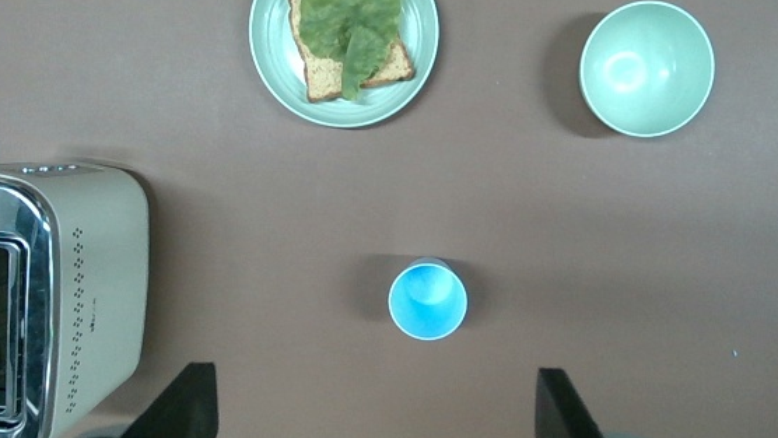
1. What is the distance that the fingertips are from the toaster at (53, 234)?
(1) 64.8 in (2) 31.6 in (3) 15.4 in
(3)
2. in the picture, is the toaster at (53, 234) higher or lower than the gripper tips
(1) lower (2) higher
(2)
